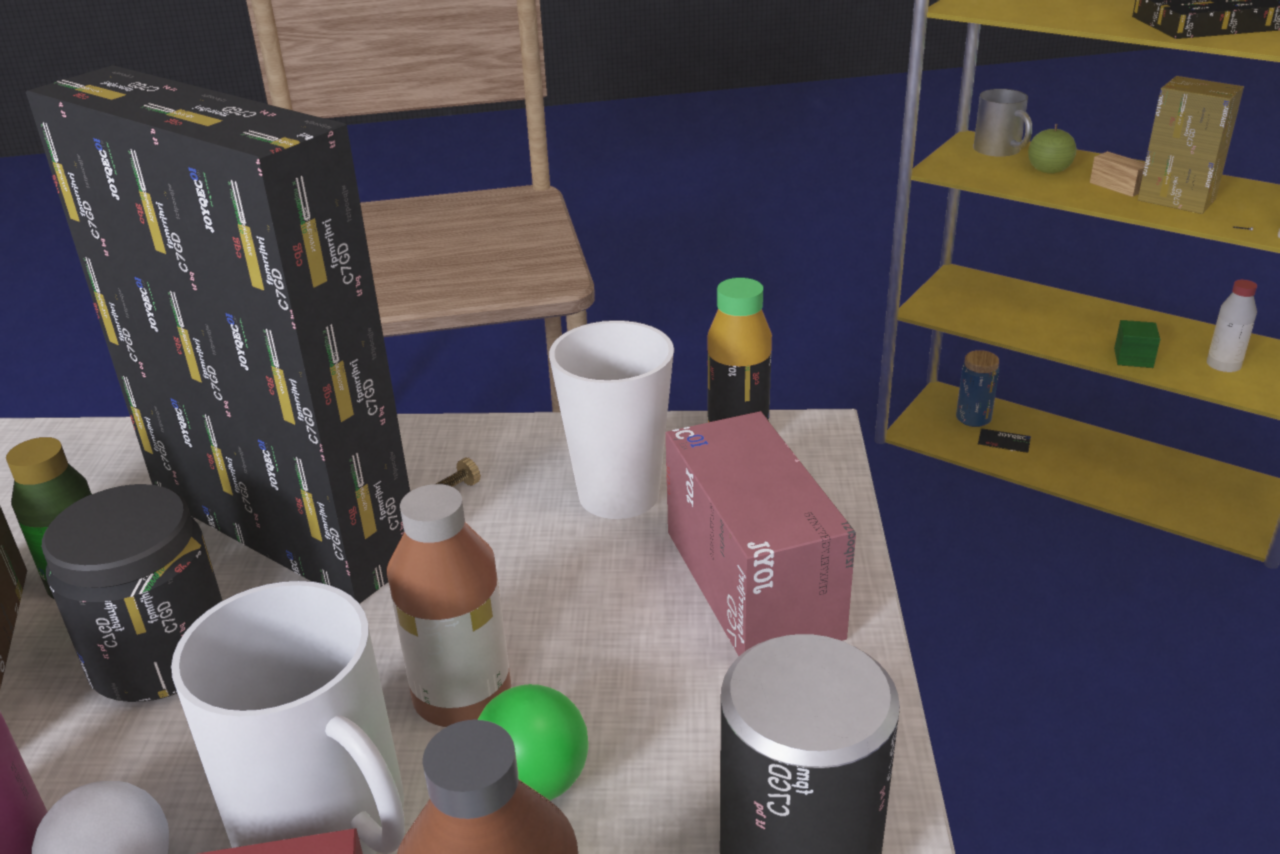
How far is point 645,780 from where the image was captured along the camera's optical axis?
1.952ft

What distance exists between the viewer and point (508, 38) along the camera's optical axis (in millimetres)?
1801

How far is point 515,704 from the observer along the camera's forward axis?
56.5cm

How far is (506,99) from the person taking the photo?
6.073ft

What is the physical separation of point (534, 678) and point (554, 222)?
125.0 centimetres

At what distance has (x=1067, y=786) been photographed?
146.8 cm

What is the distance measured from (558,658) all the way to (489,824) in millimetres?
283

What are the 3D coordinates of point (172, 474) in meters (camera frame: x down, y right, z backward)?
(0.031, -0.306, -0.777)

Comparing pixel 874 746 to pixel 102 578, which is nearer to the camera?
pixel 874 746

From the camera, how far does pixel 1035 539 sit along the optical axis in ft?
6.127

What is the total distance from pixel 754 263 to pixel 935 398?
2.207ft

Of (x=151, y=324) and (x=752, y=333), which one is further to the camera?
(x=752, y=333)

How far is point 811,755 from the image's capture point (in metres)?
0.466

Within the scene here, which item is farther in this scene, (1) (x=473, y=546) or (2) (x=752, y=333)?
(2) (x=752, y=333)

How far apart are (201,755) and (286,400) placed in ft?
0.656

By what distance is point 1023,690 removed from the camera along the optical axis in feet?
5.260

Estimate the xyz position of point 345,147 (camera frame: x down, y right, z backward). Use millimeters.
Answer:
(-140, -148, -597)

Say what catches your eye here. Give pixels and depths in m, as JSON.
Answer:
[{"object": "bottle", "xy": [739, 352], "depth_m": 0.789}, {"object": "jar", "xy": [129, 585], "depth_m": 0.608}]
